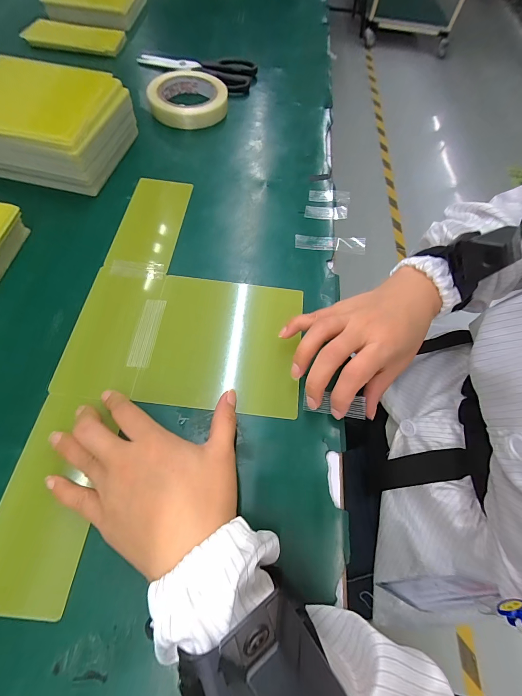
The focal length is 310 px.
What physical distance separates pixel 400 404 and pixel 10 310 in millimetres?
440

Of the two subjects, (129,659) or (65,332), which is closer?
(129,659)

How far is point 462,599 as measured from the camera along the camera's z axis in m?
0.24

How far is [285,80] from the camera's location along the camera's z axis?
0.50 meters

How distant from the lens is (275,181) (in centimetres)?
39.3

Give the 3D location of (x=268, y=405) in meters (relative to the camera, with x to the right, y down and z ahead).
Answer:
(0.007, 0.050, 0.267)

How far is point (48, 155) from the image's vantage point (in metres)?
0.32

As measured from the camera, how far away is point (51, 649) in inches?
7.44

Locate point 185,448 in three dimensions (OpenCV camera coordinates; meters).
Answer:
(-0.051, 0.068, 0.208)

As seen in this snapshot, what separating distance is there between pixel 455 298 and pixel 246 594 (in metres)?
0.27

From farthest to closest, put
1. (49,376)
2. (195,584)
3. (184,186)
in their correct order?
(184,186)
(49,376)
(195,584)

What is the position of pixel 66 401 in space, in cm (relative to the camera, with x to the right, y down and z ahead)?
(-16.2, 4.5, 25.6)

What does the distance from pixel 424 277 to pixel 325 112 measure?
14.01 inches

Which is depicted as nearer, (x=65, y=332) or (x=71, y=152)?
(x=65, y=332)

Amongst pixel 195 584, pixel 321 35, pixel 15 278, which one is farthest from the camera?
pixel 321 35

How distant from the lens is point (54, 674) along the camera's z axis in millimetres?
184

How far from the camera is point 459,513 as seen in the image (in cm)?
31.1

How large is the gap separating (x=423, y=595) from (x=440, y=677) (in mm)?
108

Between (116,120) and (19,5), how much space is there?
36.8 centimetres

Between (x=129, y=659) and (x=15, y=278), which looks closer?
(x=129, y=659)

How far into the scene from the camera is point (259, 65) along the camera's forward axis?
0.50 m

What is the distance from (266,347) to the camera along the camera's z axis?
29.1cm

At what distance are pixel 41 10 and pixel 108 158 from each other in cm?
40.5
